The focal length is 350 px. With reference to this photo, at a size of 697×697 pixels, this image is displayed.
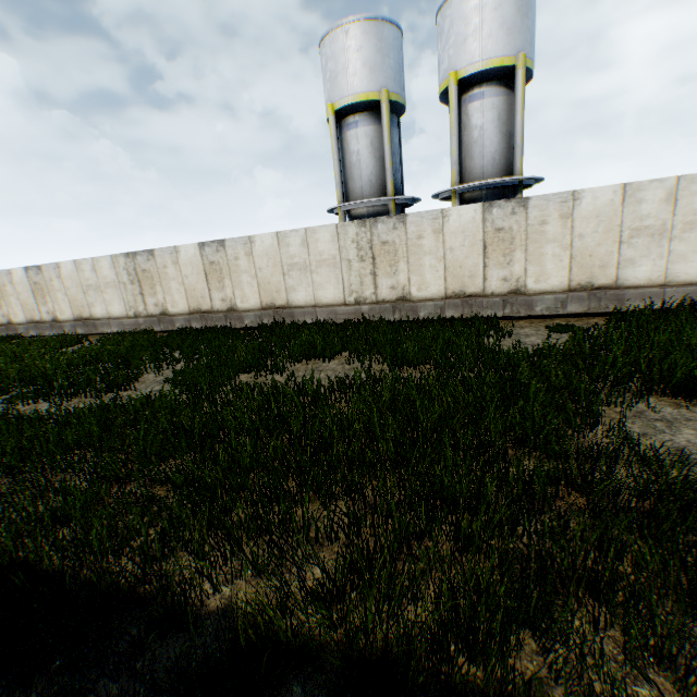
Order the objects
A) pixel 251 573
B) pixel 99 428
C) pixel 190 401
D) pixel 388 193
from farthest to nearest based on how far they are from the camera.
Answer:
1. pixel 388 193
2. pixel 190 401
3. pixel 99 428
4. pixel 251 573

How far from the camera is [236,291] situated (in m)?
14.5

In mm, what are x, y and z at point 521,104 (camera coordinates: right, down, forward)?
(7283, -10315, 14703)

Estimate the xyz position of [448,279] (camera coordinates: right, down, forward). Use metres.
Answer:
(3.39, -2.35, 11.87)

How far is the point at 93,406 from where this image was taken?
22.8 feet

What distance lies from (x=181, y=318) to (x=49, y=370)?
6.08m

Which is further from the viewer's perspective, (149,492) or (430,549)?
(149,492)

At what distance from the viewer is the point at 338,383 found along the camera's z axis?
23.0 feet

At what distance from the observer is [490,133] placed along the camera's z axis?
50.8 feet

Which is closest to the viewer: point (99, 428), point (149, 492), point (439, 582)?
point (439, 582)

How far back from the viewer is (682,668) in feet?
7.14

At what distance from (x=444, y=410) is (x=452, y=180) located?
14514 mm

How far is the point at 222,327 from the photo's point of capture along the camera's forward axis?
1493cm

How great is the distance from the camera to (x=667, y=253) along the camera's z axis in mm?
9891

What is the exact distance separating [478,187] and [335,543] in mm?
16433

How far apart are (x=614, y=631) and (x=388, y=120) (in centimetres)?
1890

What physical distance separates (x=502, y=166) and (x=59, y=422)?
18236 millimetres

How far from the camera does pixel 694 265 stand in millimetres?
9781

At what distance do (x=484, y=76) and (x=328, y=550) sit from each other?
18631 mm

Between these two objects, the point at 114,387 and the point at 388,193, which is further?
the point at 388,193

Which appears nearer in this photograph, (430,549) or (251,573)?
(430,549)

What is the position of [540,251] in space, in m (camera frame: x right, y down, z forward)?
(5.96, -3.02, 10.81)

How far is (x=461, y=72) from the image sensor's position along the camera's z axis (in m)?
15.0
